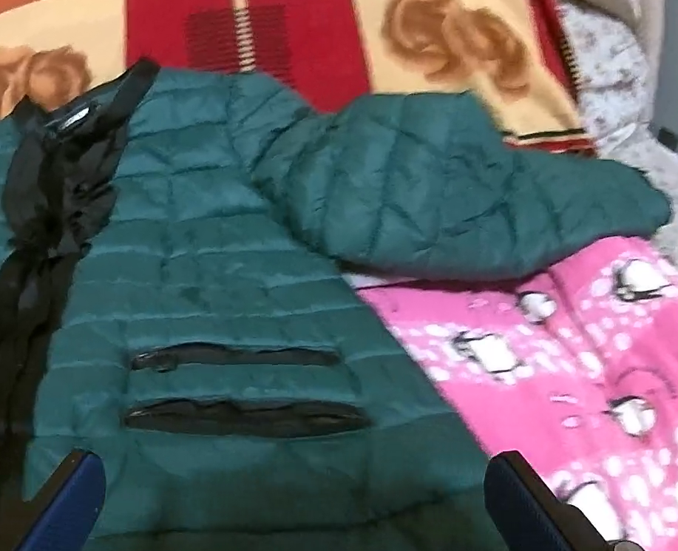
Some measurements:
**Point x=57, y=346 vs point x=21, y=59, which is nearer the lens?**
point x=57, y=346

**Point x=358, y=288 vs point x=324, y=466, which is nearer the lens?**
point x=324, y=466

**Point x=288, y=521 vs point x=140, y=35, which is nearer the lens?**
point x=288, y=521

**Any idea how far point x=324, y=466 is from point x=234, y=356 in millimeters?**
80

**the depth at point x=234, y=356 in millimeters?**
227

**what's the real distance point x=21, y=59 to point x=288, y=521
[millimeters]**
574

**Distance, point x=57, y=346 to point x=140, y=35 in millimeters?**
400

